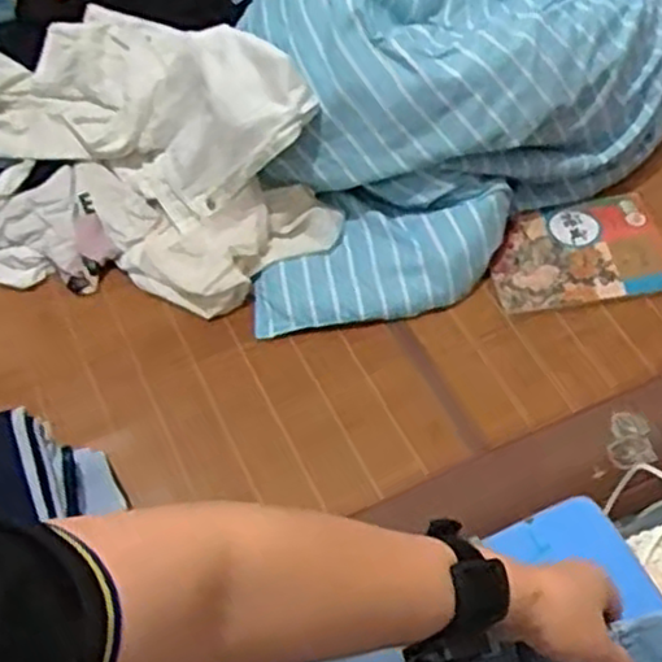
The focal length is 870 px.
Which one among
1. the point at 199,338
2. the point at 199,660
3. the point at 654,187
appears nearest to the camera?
the point at 199,660

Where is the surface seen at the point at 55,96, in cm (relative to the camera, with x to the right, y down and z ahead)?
(-39.3, -33.5, 130.1)

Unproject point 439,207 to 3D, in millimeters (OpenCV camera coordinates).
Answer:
(149, -169, 1193)

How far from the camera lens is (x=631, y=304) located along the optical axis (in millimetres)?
1162

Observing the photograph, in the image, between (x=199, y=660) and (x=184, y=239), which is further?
(x=184, y=239)

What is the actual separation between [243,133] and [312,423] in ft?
1.234

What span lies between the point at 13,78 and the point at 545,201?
78.4cm

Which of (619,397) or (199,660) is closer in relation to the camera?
(199,660)

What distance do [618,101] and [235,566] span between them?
0.999 metres

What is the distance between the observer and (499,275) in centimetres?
118.8

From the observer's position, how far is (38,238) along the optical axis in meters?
1.189

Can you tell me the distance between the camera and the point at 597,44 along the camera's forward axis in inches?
43.08

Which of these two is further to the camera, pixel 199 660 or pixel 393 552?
pixel 393 552

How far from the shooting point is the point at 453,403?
44.23 inches

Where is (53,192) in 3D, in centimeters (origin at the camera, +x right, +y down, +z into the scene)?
(-37.6, -18.7, 123.3)

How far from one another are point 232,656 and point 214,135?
2.889ft

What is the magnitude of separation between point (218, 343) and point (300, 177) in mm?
246

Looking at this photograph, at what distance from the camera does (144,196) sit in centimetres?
124.1

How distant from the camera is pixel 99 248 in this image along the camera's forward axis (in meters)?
1.200

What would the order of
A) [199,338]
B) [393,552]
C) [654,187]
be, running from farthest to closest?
1. [654,187]
2. [199,338]
3. [393,552]

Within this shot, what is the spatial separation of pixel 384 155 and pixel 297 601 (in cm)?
83.4

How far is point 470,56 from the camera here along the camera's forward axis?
42.50 inches

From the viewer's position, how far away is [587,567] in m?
0.523
